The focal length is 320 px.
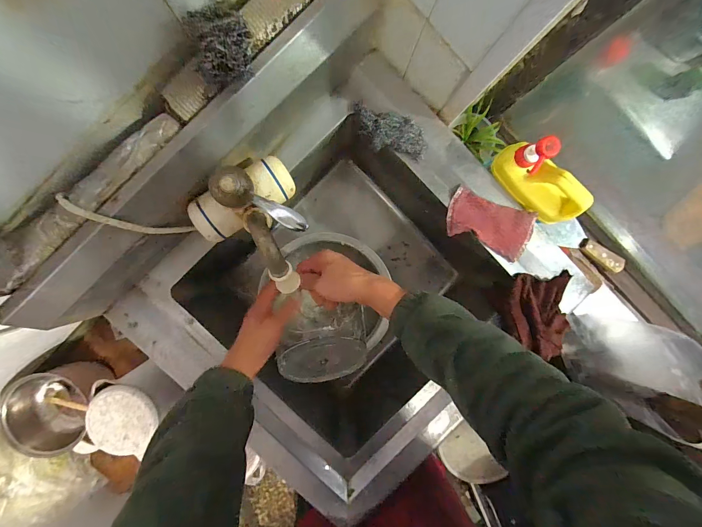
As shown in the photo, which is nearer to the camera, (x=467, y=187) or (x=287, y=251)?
(x=467, y=187)

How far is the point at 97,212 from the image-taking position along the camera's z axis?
1.165 feet

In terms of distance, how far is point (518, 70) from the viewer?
462 millimetres

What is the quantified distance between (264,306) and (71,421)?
0.607m

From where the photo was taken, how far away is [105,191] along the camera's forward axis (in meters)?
0.360

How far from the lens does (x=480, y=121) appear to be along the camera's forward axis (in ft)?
1.866

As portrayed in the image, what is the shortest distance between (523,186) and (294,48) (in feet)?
1.244

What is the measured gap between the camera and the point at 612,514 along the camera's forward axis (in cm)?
25.9

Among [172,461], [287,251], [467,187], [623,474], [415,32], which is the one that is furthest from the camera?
[287,251]

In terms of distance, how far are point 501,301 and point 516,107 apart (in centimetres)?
43.1

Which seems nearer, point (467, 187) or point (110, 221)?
point (110, 221)

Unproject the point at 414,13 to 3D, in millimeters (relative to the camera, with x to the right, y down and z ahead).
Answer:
(80, -314, 397)

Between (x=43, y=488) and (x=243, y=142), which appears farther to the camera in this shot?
(x=43, y=488)

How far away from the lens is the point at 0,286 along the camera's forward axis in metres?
0.332

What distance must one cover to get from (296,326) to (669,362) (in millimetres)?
714

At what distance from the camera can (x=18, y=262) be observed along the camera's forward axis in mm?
344

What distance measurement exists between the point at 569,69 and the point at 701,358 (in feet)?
1.816

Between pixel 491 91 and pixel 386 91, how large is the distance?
7.00 inches

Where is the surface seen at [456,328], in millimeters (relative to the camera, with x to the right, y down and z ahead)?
(124, 77, 372)

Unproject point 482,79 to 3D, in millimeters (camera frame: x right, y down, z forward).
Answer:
(164, -230, 394)

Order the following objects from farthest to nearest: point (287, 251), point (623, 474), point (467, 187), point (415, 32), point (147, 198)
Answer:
point (287, 251), point (467, 187), point (415, 32), point (147, 198), point (623, 474)

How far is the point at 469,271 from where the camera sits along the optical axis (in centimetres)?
73.4

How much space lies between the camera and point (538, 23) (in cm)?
29.6
